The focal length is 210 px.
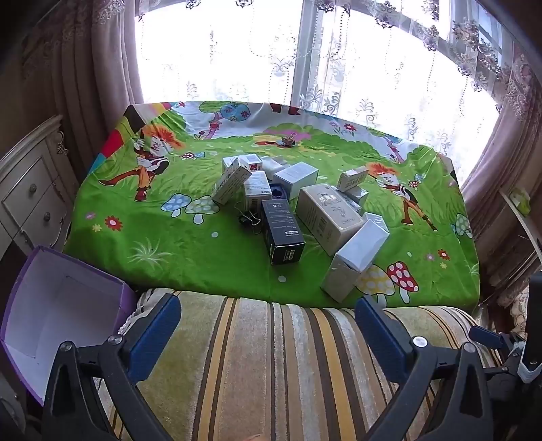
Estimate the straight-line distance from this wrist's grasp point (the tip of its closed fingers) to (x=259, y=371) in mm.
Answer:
61

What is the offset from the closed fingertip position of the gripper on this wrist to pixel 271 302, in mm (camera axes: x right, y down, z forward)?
(6, 43, 101)

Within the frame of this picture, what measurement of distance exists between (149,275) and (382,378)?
276 mm

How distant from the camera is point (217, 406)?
0.316 feet

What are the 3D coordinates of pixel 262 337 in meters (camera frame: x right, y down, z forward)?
(-0.003, 0.081, 0.151)

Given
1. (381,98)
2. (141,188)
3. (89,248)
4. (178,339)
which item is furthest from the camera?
(381,98)

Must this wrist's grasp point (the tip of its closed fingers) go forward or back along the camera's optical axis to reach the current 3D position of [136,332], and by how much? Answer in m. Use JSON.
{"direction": "back", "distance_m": 0.063}

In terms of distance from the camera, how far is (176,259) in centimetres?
25.5

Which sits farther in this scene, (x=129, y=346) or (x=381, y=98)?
(x=381, y=98)

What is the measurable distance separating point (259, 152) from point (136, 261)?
370mm

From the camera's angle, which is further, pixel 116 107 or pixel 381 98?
pixel 381 98

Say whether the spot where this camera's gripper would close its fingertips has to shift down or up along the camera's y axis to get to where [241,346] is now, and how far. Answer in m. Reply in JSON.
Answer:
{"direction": "down", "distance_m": 0.049}

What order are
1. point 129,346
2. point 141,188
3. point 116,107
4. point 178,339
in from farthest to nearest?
point 116,107
point 141,188
point 178,339
point 129,346

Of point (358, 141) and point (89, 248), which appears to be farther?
point (358, 141)

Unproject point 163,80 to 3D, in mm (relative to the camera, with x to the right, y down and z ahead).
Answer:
(-391, -582, 558)

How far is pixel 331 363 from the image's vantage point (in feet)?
0.431

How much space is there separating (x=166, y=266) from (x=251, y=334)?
0.514 ft

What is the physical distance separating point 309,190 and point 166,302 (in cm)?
25.1

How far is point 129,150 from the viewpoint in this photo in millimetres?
364

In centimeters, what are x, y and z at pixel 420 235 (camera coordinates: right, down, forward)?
(30.5, 0.3, 33.2)

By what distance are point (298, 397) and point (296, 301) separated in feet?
0.431

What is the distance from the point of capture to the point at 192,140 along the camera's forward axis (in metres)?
0.509

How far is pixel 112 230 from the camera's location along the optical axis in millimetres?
262

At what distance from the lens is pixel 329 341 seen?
151 mm

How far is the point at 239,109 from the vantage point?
60.3cm

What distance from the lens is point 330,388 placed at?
112 millimetres

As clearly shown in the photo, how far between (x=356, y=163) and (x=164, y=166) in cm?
48.1
